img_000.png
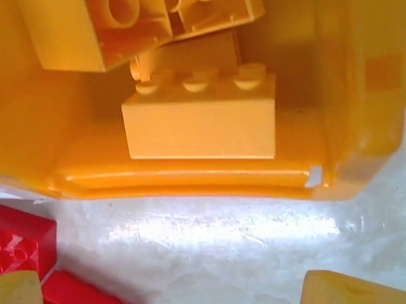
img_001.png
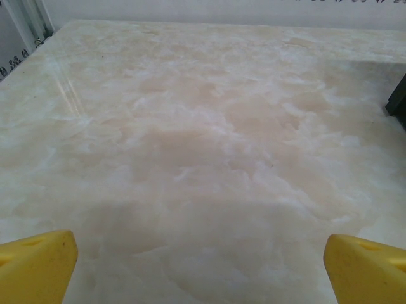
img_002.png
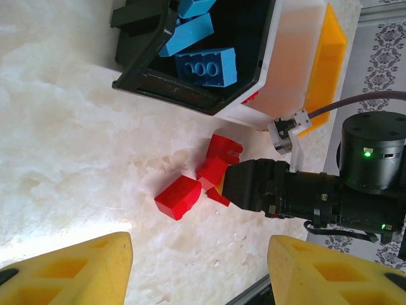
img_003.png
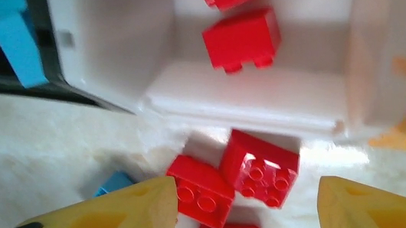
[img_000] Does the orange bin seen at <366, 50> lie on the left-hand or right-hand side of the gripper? right
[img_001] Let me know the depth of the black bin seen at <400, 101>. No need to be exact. ~23cm
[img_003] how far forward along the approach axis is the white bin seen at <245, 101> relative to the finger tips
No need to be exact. ~5cm
